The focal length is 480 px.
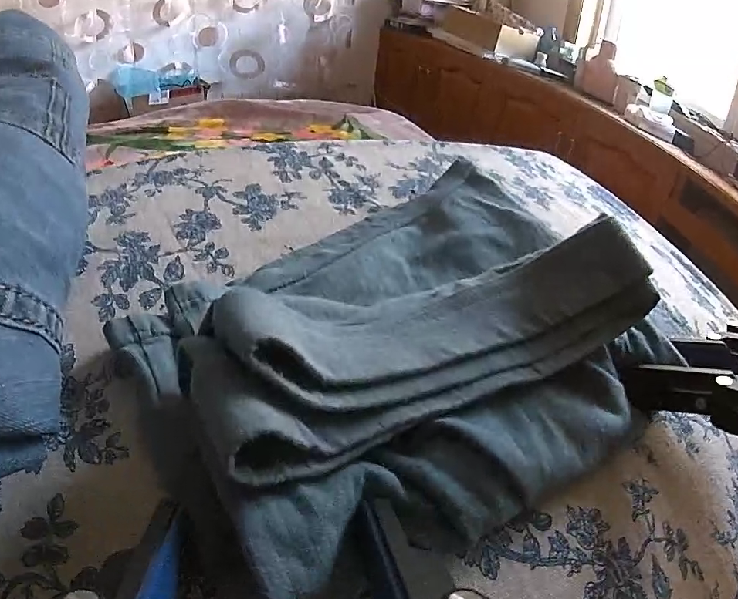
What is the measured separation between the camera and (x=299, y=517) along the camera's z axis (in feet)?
0.31

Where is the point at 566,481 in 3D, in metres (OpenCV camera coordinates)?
(0.069, 0.057, 0.143)

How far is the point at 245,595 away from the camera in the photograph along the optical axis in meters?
0.10

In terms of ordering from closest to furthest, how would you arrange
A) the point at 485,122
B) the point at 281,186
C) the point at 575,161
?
the point at 281,186 → the point at 575,161 → the point at 485,122

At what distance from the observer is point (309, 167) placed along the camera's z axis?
1.010 ft

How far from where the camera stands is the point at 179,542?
3.73 inches

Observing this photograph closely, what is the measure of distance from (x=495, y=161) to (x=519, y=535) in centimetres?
33.9

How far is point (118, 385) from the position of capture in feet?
0.47

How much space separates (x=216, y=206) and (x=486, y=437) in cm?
19.0

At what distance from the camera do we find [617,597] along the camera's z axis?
0.12 metres

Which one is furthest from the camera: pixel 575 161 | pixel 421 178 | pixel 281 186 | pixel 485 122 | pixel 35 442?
pixel 485 122

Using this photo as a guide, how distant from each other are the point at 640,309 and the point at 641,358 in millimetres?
28

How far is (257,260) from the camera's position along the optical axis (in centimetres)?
21.4

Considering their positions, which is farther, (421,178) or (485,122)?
(485,122)

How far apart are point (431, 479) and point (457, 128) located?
185.3 centimetres

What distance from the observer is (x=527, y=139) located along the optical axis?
152.3 centimetres

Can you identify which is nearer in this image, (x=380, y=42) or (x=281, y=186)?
(x=281, y=186)

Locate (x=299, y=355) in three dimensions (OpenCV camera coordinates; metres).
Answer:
(-0.016, 0.013, 0.111)

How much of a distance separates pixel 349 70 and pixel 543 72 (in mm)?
875

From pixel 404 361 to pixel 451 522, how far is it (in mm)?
46

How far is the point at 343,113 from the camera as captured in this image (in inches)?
52.51

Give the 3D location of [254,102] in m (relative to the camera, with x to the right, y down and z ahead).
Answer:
(-0.287, -0.560, 1.221)

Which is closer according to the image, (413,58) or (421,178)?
(421,178)
